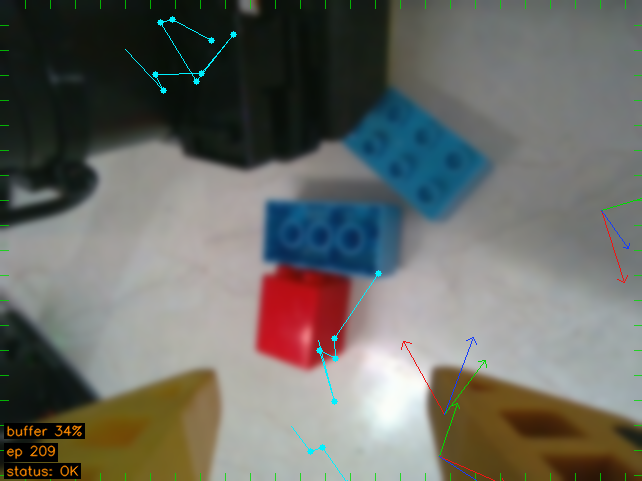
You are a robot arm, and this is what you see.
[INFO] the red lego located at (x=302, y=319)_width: 0.04m
